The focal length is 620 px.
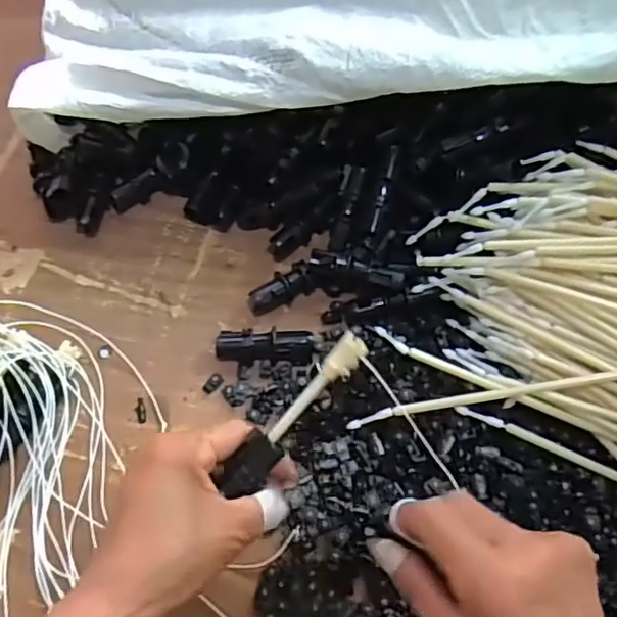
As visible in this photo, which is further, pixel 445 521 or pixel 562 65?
pixel 562 65

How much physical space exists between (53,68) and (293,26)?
16.1 centimetres

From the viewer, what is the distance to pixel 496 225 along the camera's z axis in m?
0.421

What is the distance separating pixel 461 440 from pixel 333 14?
294 millimetres

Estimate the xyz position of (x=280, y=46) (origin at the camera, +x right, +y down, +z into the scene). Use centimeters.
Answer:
(-1.8, -16.7, 39.2)

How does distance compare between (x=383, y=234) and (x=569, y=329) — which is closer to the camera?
(x=569, y=329)

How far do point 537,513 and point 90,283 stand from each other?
34.3 cm

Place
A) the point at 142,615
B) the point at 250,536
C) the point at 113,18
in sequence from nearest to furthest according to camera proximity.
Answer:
the point at 142,615, the point at 250,536, the point at 113,18

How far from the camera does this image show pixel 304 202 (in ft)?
1.535

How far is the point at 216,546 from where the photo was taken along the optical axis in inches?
11.43

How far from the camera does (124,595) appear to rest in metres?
0.261

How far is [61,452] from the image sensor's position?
0.399 meters

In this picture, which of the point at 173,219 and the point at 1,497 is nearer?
the point at 1,497

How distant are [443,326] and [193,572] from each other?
241 mm

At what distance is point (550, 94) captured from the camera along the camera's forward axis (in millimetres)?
433

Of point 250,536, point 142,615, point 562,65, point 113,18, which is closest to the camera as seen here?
point 142,615

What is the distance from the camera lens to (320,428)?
0.410m

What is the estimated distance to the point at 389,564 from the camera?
12.28 inches

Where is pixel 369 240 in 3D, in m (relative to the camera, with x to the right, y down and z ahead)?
(0.046, -0.051, 0.464)

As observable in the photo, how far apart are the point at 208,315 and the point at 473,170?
215 millimetres

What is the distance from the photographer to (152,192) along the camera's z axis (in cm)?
48.7

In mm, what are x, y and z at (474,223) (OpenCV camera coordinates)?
(114, -59, 427)

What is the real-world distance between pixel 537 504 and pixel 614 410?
0.076m
